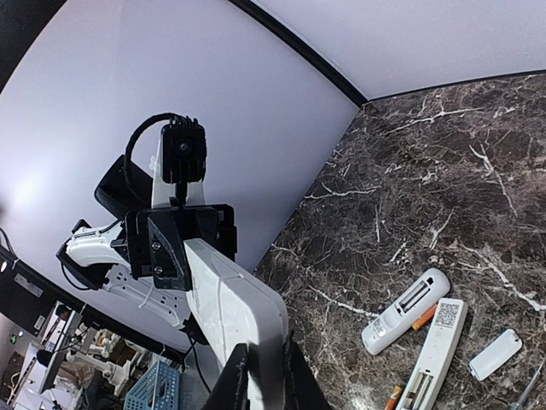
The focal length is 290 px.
| the spot at pixel (462, 20) observed depth | 36.7 centimetres |
| closest between the spot at pixel (75, 384) and the spot at pixel (52, 163) | The spot at pixel (52, 163) |
| the spot at pixel (52, 163) ↔ the spot at pixel (75, 384) distance | 311.9 centimetres |
| foreground pick, the spot at pixel (96, 159) vs the spot at pixel (91, 363) | The spot at pixel (96, 159) |
| the spot at pixel (386, 88) or the spot at pixel (371, 31) farther away | The spot at pixel (386, 88) |
